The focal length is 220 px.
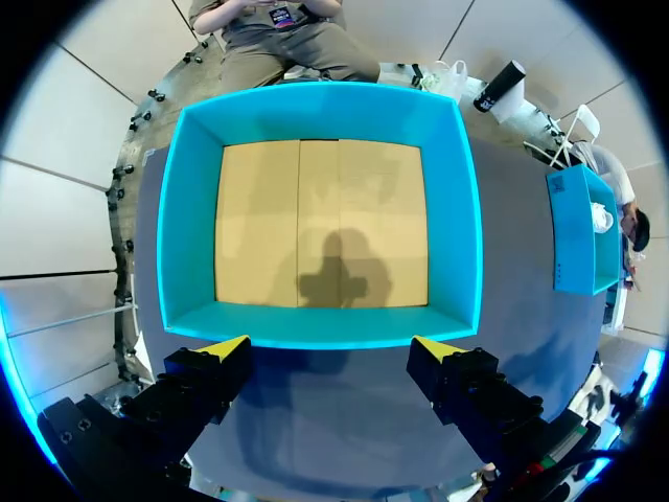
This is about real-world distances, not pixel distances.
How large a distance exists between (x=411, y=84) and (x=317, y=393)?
1.786 metres

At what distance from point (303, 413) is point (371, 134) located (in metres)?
0.512

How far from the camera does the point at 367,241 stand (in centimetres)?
33.9

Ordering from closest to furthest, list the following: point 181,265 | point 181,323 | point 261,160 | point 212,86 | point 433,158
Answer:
point 181,323 → point 181,265 → point 433,158 → point 261,160 → point 212,86

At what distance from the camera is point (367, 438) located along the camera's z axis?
0.343m

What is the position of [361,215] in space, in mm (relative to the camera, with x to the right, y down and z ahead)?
(44, -62, 339)

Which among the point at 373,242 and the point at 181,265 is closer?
the point at 181,265

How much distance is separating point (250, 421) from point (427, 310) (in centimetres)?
41.3

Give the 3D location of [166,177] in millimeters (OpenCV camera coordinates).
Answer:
(-205, -97, 204)

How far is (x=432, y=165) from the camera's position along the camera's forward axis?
30.4 centimetres

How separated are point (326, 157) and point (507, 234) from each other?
38.5 cm

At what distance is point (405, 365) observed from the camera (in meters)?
0.344

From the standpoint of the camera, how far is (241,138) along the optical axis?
31.7cm

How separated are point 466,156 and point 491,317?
32.0 cm

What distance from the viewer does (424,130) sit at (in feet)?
0.927

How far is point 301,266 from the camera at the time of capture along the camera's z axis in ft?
1.110

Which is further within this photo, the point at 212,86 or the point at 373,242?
the point at 212,86

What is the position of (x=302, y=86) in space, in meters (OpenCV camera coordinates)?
(-0.036, -0.202, 0.205)

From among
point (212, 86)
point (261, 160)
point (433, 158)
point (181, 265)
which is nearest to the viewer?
point (181, 265)

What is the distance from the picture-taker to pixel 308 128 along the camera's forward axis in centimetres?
30.3

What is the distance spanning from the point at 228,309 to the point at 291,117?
0.977 feet

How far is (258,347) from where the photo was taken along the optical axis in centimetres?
34.2

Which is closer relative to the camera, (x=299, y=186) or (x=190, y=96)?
(x=299, y=186)
